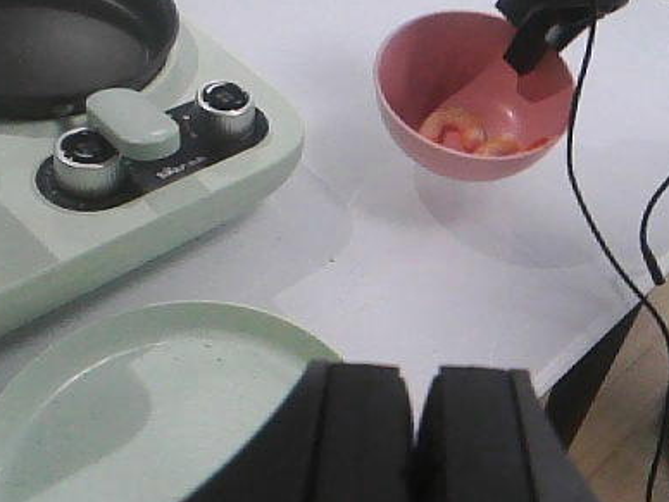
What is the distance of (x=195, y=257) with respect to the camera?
1.665ft

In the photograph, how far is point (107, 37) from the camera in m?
0.55

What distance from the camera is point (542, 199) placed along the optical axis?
0.59 meters

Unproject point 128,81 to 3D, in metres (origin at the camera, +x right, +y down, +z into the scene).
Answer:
(-0.116, -0.096, 0.493)

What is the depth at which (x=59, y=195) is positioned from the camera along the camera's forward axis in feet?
1.44

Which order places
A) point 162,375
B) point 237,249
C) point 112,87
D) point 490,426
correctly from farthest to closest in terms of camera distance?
point 237,249 → point 112,87 → point 162,375 → point 490,426

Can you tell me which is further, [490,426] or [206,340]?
[206,340]

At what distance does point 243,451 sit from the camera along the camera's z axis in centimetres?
9.3

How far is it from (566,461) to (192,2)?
0.66m

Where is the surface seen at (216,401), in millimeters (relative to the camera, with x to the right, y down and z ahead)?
(-59, 76, 438)

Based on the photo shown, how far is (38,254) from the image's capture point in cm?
41.6

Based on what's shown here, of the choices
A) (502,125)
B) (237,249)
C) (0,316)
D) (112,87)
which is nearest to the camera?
(0,316)

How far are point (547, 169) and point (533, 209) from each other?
0.05m

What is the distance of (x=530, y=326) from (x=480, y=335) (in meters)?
0.03

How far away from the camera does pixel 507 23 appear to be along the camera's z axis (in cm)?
56.8

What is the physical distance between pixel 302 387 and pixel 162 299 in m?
0.39

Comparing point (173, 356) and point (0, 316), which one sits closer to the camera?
point (0, 316)

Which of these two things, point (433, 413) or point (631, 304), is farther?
point (631, 304)

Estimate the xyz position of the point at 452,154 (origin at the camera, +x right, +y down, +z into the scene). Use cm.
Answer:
(7.1, -5.8, 50.5)

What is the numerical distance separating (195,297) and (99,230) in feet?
0.25

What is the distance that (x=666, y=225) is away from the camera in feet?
1.95

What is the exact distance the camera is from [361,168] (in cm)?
58.4

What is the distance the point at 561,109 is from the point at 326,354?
0.25 metres
